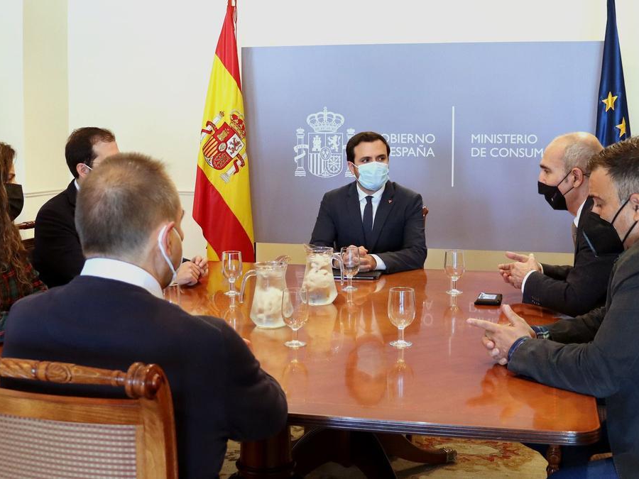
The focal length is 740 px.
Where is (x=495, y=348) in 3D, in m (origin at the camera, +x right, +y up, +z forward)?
(0.45, -0.28, 1.88)

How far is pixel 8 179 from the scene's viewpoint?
2407mm

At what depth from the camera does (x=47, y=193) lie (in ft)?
17.8

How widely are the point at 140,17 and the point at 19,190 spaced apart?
10.3ft

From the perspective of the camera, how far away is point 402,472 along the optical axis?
122 inches

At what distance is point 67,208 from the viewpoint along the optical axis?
303 centimetres

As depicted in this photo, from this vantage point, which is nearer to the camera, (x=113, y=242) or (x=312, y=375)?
(x=113, y=242)

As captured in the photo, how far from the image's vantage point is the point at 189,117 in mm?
5397

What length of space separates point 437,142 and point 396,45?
69cm

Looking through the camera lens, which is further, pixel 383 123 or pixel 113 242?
pixel 383 123

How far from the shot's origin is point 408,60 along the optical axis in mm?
4855

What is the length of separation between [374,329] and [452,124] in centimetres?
287

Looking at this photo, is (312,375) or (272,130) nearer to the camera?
(312,375)

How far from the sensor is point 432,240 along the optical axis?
16.3ft

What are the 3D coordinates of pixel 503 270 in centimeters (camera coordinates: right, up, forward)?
(70, -12, 283)

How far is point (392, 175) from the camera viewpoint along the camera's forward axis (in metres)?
4.95

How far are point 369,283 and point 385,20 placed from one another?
2.67 meters

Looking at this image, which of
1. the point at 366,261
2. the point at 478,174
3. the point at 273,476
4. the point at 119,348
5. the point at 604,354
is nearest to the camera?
the point at 119,348

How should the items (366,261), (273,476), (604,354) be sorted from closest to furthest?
(604,354)
(273,476)
(366,261)

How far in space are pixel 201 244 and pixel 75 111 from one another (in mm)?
1368

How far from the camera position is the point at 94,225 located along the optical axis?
4.75 ft

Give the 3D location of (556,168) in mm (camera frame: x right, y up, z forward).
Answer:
(930, 279, 2891)

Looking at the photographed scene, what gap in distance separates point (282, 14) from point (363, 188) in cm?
203
